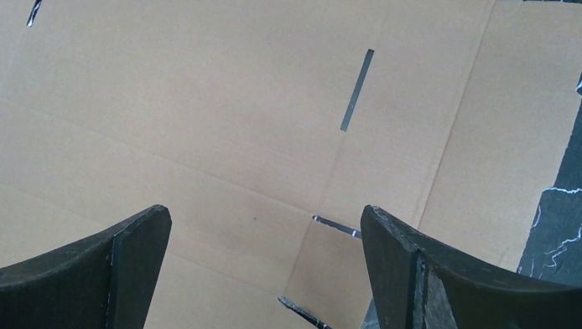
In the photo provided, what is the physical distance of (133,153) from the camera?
258 mm

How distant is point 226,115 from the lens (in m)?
0.256

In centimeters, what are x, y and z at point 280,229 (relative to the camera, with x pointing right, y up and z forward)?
(-0.7, -4.4, 24.4)

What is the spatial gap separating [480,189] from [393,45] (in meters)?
0.112

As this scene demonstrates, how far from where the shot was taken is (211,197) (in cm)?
25.0

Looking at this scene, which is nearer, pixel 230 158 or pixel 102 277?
pixel 102 277

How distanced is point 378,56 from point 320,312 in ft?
0.579

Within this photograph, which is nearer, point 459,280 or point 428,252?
point 459,280

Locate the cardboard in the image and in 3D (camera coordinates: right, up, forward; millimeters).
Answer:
[203,117], at (-62, 33, 257)

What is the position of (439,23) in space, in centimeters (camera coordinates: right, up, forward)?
(10.1, 9.7, 25.1)

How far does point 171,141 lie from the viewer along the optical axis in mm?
257

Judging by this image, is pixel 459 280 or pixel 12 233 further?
pixel 12 233

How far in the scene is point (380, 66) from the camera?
251mm

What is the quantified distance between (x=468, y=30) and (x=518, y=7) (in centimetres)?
3.6

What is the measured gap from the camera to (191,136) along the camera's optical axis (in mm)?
256

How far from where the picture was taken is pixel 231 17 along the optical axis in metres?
0.264

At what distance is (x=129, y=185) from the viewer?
0.256 m

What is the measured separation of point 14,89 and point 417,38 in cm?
30.1
